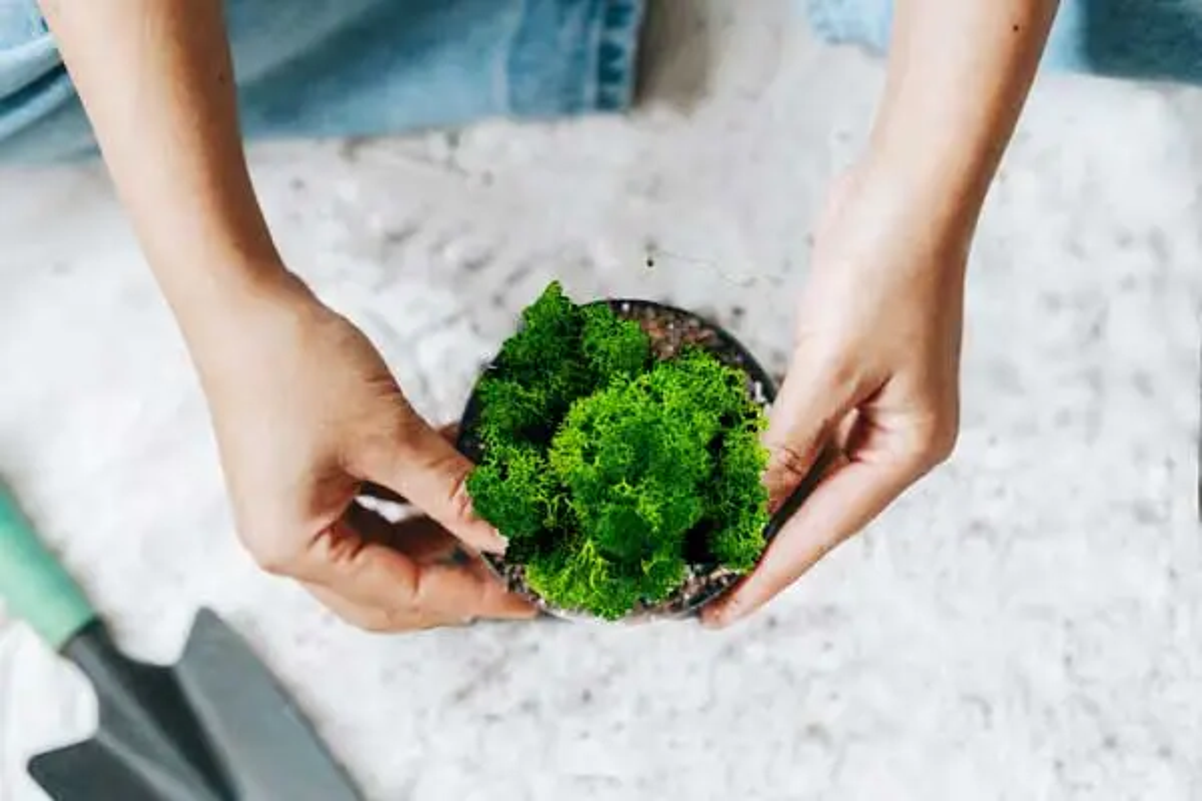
The black plant pot at pixel [662, 345] is how far from the moss clump at pixel [616, 461]? Tell me briefly. It's about 23cm.
how far away is the black plant pot from the camera in this shot
Tell me briefly. Depth: 89cm.
Not the pixel distance, the real one: how far is point [928, 301] from point [71, 427]? Tell me briefly. Roughly 41cm in a straight line.
Depth to point [235, 379], please. Tell me briefly. Point [235, 379] sits about 84cm away.
Between point [1008, 497] and the moss clump, which is nearer the lens? Tell me briefly. That's the moss clump.
